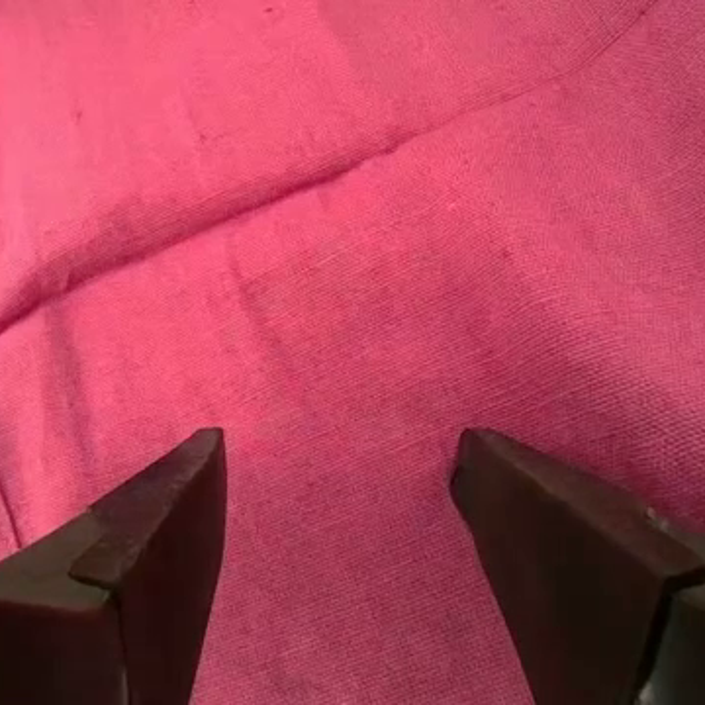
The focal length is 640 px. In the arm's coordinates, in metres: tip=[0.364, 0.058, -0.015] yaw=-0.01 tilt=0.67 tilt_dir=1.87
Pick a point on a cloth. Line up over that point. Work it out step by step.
Cloth: at (333, 392)
Going straight down, the gripper lands at: (353, 473)
Error right in the image ≈ -0.003 m
Error up in the image ≈ 0.015 m
Image right, in the arm's axes = (cos(yaw), sin(yaw)) = (cos(-0.01), sin(-0.01)) = (1.000, -0.010)
Image up, in the arm's axes = (-sin(yaw), cos(yaw)) = (0.010, 1.000)
Move = error right × image right + error up × image up = -0.003 × (1.000, -0.010) + 0.015 × (0.010, 1.000) = (-0.003, 0.015) m
Goal = tip + move = (0.364, 0.058) + (-0.003, 0.015) = (0.361, 0.073) m
Length of the move = √((-0.003)² + 0.015²) = 0.015 m
Lined up before the move (within 0.02 m)? 0.015 < 0.02, so yes
